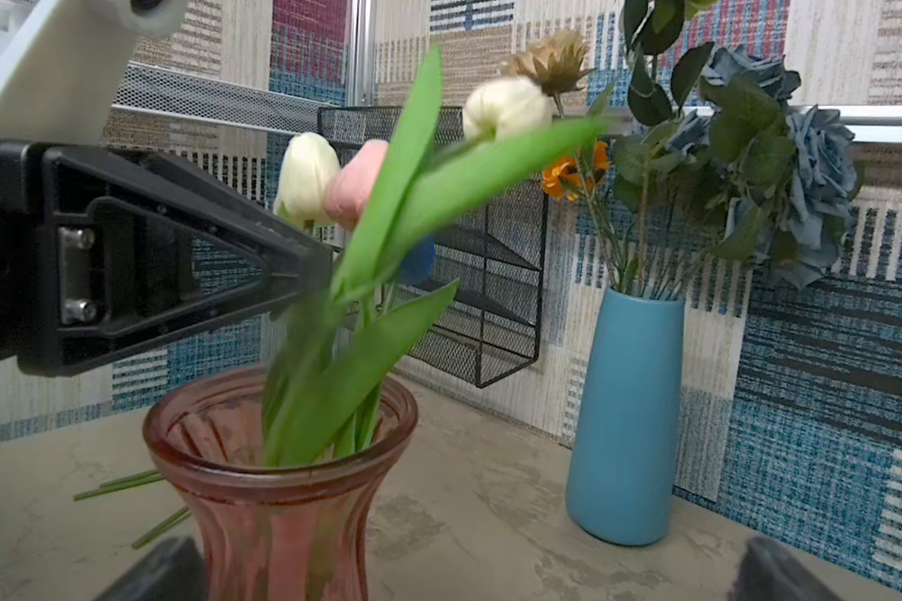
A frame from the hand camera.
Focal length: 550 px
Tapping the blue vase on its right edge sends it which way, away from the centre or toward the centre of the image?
toward the centre
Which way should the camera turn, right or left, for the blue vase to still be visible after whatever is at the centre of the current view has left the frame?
right
